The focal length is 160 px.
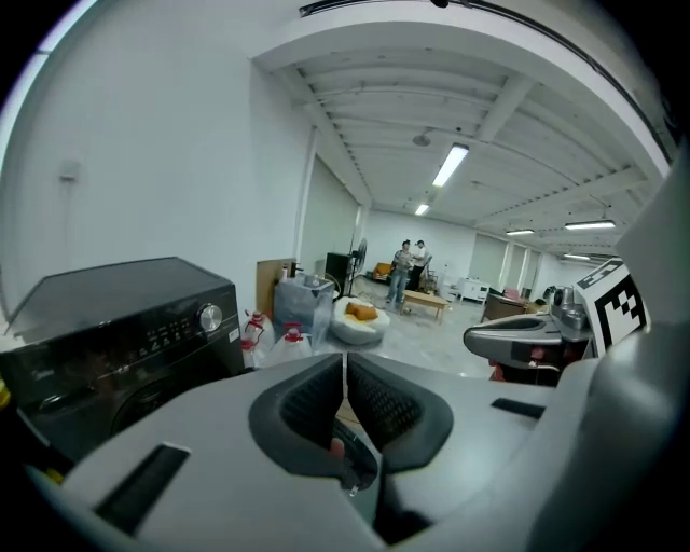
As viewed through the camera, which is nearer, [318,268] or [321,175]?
[321,175]

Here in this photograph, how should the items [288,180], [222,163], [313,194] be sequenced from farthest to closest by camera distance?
1. [313,194]
2. [288,180]
3. [222,163]

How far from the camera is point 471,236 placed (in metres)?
4.949

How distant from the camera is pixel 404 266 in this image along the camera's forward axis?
3908mm

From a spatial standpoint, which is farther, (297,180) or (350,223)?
(350,223)

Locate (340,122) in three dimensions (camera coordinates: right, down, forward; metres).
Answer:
(-0.042, -2.128, 1.851)

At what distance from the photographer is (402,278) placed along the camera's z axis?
3.984 meters

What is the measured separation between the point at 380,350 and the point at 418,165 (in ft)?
10.903

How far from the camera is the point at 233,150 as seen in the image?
3.054 feet

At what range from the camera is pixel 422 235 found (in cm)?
549.1

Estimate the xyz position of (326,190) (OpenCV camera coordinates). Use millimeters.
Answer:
(-324, -1546, 2919)

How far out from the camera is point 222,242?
1089mm

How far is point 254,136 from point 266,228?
863mm

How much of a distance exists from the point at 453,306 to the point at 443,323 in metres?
1.689

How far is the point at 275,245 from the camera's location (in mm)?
1716

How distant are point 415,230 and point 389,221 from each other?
99.3cm

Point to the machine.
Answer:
(118,334)

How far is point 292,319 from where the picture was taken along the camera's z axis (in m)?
1.747
